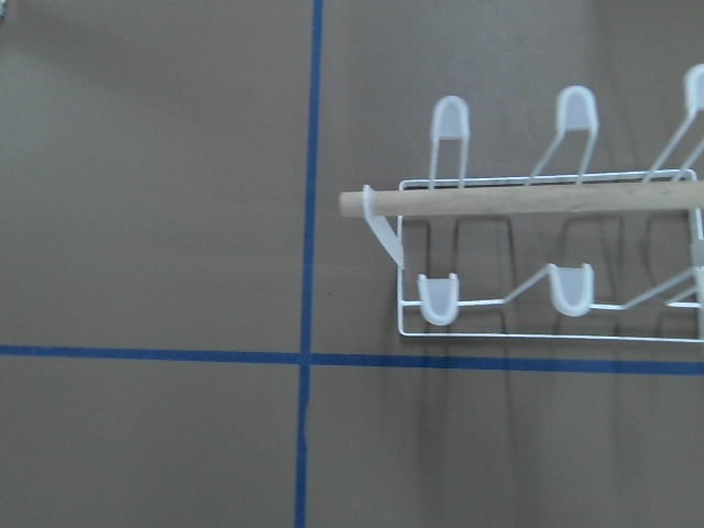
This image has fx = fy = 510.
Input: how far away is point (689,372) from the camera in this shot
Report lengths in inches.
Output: ~14.9 in.
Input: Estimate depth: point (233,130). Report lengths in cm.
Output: ~49.5 cm.
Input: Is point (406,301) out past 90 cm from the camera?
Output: No.
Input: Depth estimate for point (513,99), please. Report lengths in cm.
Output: ~43.9 cm.
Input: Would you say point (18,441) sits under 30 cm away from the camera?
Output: No.
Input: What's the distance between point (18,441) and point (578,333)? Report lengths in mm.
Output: ~527 mm.
